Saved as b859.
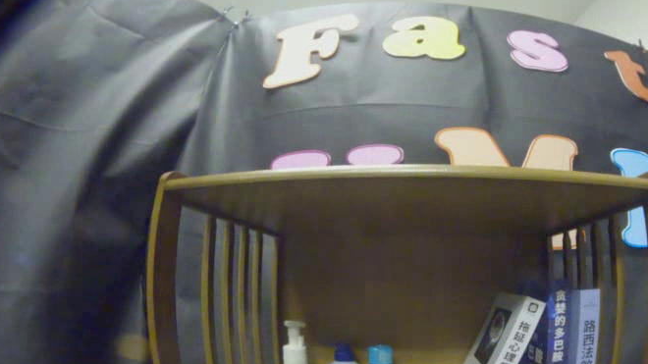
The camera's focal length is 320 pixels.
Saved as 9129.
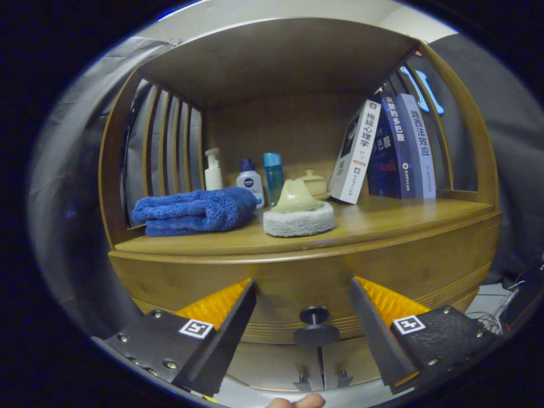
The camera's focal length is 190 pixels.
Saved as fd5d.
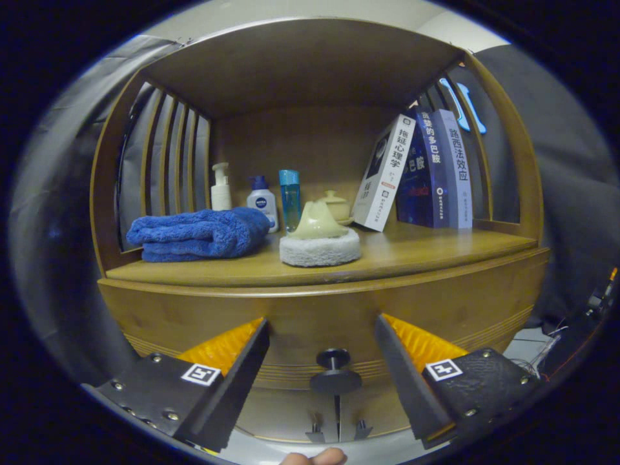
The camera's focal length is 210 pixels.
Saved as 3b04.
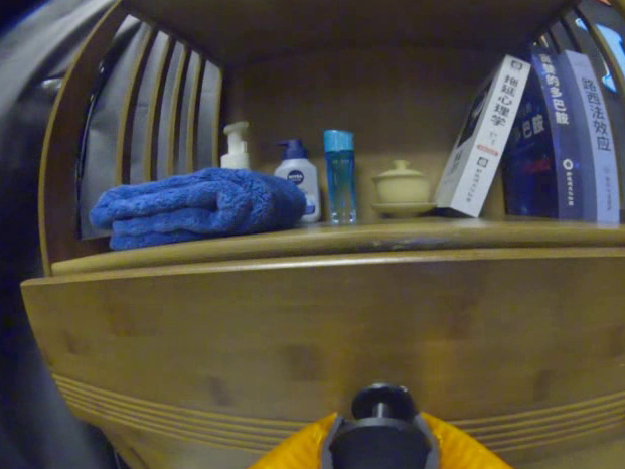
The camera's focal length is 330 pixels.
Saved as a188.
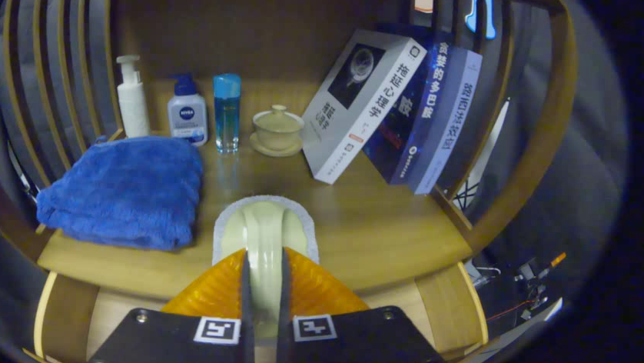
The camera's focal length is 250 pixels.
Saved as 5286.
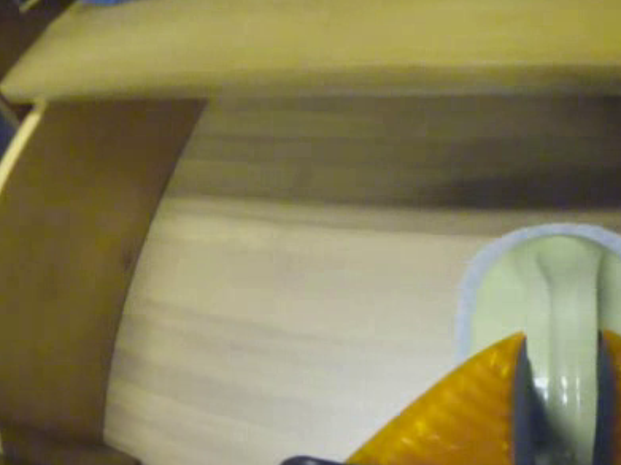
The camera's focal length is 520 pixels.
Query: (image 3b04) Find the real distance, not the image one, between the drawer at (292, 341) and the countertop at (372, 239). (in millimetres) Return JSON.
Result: {"result_mm": 66}
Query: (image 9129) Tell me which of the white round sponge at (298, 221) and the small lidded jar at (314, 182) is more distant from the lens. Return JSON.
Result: {"result": "small lidded jar"}
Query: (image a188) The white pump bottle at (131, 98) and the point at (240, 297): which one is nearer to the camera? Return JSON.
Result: {"result": "point at (240, 297)"}
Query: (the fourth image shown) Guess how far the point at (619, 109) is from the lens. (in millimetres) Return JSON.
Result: {"result_mm": 208}
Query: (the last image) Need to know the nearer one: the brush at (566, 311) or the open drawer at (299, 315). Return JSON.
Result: {"result": "brush"}
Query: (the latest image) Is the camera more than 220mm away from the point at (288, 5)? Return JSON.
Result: {"result": false}
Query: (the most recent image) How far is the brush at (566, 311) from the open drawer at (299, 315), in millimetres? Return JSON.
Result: {"result_mm": 135}
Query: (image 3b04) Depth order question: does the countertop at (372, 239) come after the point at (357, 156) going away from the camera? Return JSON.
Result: {"result": false}
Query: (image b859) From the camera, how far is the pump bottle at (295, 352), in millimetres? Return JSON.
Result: {"result_mm": 483}
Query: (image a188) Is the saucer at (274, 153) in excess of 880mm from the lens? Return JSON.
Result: {"result": false}
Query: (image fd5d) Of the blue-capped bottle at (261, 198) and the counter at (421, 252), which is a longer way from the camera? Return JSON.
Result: {"result": "blue-capped bottle"}
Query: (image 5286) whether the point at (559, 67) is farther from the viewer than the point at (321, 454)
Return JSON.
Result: {"result": false}
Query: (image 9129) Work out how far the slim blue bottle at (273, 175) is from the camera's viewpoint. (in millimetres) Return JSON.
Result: {"result_mm": 411}
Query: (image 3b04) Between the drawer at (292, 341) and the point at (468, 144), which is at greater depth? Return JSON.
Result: {"result": "point at (468, 144)"}
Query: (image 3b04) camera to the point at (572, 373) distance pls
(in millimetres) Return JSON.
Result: {"result_mm": 118}
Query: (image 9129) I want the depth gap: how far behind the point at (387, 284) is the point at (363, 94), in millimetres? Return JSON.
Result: {"result_mm": 299}
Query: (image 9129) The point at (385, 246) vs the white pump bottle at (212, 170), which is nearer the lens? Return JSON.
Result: {"result": "point at (385, 246)"}
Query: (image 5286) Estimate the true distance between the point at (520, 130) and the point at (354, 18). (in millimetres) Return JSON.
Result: {"result_mm": 141}
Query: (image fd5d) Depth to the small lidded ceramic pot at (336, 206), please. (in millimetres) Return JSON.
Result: {"result_mm": 384}
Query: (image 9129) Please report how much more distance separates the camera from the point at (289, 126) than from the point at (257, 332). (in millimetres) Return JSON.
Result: {"result_mm": 333}
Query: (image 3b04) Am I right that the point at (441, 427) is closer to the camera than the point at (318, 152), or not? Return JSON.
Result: {"result": true}
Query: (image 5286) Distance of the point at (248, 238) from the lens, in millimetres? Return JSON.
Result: {"result_mm": 277}
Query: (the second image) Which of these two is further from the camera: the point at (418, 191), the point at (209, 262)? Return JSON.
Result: {"result": "point at (418, 191)"}
